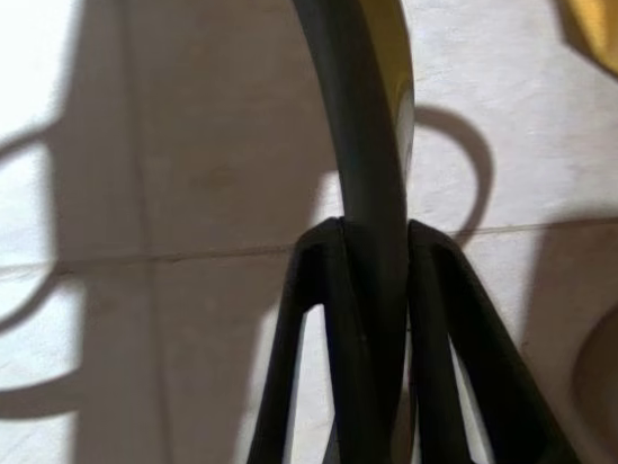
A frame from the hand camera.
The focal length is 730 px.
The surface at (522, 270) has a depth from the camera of thirty-five centimetres.
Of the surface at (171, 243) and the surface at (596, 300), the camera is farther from the surface at (596, 300).
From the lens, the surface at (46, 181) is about twenty-eight centimetres away.
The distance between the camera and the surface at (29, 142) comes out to twenty-eight centimetres.
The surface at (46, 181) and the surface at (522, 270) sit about twenty-two centimetres from each other.
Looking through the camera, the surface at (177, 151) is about twenty-nine centimetres away.
